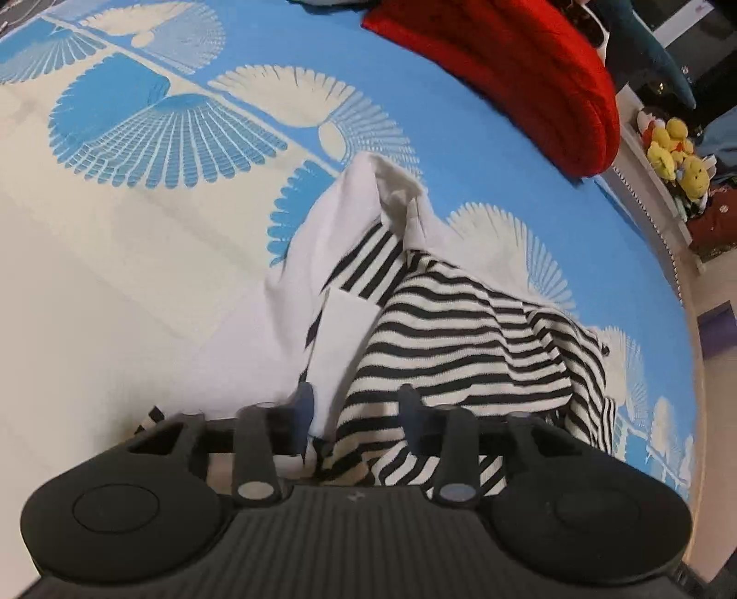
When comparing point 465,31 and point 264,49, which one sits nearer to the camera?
point 264,49

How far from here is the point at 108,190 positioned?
206 millimetres

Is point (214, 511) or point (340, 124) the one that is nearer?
point (214, 511)

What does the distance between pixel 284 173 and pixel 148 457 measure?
0.886 feet

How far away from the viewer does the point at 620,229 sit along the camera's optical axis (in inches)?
26.56

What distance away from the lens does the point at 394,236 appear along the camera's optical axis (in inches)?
11.72

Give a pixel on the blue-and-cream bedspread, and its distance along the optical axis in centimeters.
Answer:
(138, 221), 21.2 centimeters

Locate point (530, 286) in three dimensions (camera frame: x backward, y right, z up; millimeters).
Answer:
(-388, 211, 29)

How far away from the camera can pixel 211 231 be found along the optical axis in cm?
23.6

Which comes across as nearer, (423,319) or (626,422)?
(423,319)

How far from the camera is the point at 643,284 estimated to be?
639 millimetres

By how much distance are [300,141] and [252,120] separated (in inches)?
2.11

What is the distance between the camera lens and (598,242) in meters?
0.56

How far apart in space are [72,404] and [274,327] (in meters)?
0.15

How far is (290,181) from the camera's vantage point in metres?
0.28

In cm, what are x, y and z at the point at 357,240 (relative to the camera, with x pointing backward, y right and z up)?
(-27.6, -0.2, 5.6)

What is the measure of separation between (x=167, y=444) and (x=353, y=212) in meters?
0.24

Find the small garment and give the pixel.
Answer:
(442, 323)

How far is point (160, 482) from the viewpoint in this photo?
0.06 metres
